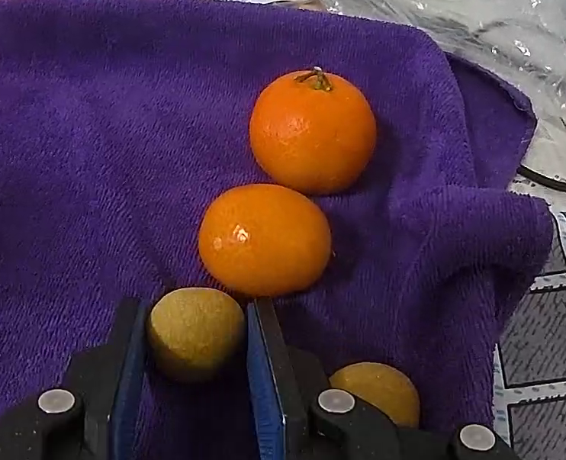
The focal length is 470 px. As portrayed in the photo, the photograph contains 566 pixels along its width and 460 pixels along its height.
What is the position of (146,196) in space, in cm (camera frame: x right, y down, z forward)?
(-4.6, -1.1, 15.4)

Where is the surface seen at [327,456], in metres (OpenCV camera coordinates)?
(0.009, 0.038, 0.074)

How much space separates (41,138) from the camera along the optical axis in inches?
6.56

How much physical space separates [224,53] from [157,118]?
0.04m

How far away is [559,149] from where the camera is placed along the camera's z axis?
0.640 feet

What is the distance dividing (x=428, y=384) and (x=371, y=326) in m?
0.03

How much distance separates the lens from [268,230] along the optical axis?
120mm

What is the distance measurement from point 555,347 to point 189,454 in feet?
0.39

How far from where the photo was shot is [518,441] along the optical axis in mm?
119

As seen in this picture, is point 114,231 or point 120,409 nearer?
point 120,409

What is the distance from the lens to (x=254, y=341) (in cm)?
10.6

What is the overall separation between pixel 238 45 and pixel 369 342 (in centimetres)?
12.4

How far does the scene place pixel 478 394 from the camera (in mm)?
95

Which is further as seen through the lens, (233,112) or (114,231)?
(233,112)

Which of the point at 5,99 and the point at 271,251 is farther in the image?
the point at 5,99

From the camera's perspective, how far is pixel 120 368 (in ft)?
0.28

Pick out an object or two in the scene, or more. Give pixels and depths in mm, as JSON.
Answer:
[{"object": "small yellow fruit", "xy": [194, 334], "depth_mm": 106}]

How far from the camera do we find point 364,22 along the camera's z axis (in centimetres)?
17.4
